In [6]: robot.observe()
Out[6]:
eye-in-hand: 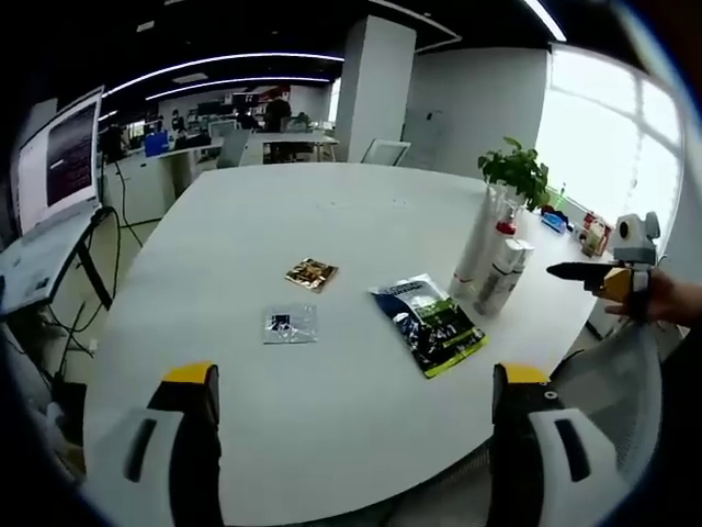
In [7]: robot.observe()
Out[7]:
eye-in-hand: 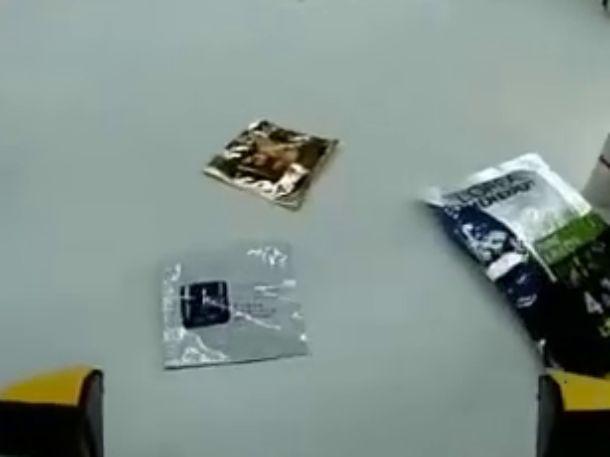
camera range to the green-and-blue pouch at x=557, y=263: 8.3 inches
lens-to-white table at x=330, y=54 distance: 14.3 inches
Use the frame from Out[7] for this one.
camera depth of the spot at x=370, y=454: 6.0 inches
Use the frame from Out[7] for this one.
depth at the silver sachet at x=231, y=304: 7.7 inches
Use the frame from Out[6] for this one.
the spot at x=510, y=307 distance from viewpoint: 13.5 inches
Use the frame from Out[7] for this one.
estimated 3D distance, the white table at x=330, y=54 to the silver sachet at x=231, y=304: 10.4 inches
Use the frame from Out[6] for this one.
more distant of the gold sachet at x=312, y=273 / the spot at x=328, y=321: the gold sachet at x=312, y=273
